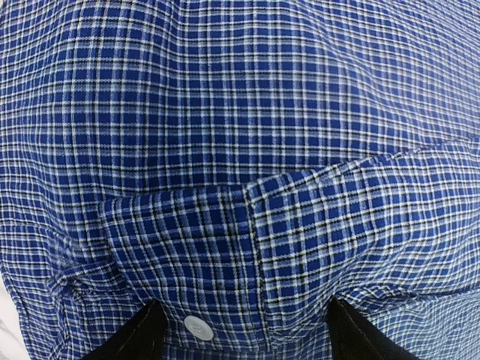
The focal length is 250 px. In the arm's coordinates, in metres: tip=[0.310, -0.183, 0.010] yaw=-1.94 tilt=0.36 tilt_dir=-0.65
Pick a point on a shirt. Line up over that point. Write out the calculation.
Shirt: pixel (237, 163)
Going straight down, the gripper lands at: (247, 316)
Gap right in the picture ≈ -0.003 m
Gap up in the picture ≈ 0.061 m
Picture right, in the arm's axes = (cos(yaw), sin(yaw)) = (cos(-1.94), sin(-1.94)) = (-0.361, -0.933)
Picture up, in the arm's axes = (-sin(yaw), cos(yaw)) = (0.933, -0.361)
Move = gap right × picture right + gap up × picture up = -0.003 × (-0.361, -0.933) + 0.061 × (0.933, -0.361) = (0.058, -0.019) m
Goal = tip + move = (0.310, -0.183) + (0.058, -0.019) = (0.368, -0.202) m
Distance to move = √(0.058² + (-0.019)²) = 0.061 m
Lined up already (within 0.02 m)? 0.061 ≥ 0.02, so no
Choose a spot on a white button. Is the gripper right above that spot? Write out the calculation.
White button: pixel (197, 326)
Going straight down, the gripper lands at: (247, 316)
Gap right in the picture ≈ -0.020 m
Gap up in the picture ≈ -0.003 m
Picture right, in the arm's axes = (cos(yaw), sin(yaw)) = (cos(-1.94), sin(-1.94)) = (-0.361, -0.933)
Picture up, in the arm's axes = (-sin(yaw), cos(yaw)) = (0.933, -0.361)
Move = gap right × picture right + gap up × picture up = -0.020 × (-0.361, -0.933) + (-0.003) × (0.933, -0.361) = (0.004, 0.020) m
Goal = tip + move = (0.310, -0.183) + (0.004, 0.020) = (0.314, -0.163) m
Distance to move = √(0.004² + 0.020²) = 0.02040 m
Lined up (within 0.02 m)? 0.02040 ≥ 0.02, so no
